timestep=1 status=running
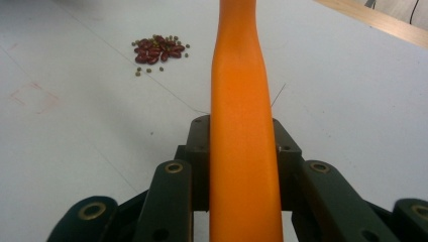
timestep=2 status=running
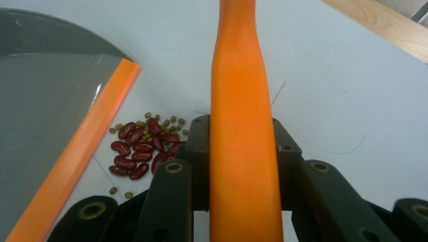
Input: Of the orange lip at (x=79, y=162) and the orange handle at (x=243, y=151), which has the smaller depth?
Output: The orange handle
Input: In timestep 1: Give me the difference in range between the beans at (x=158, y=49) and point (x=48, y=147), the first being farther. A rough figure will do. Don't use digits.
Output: Seven centimetres
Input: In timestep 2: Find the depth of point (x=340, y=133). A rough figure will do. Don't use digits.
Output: Eighteen centimetres
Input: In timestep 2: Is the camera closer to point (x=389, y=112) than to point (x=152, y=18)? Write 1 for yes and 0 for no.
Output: 1
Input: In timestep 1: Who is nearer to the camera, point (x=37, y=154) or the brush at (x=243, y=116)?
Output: The brush at (x=243, y=116)
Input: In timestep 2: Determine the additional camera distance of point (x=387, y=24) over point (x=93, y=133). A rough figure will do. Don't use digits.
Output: Eleven centimetres
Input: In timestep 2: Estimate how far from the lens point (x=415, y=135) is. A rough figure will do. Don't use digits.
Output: Eighteen centimetres
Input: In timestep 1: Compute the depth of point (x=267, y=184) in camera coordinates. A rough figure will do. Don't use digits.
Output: Seven centimetres
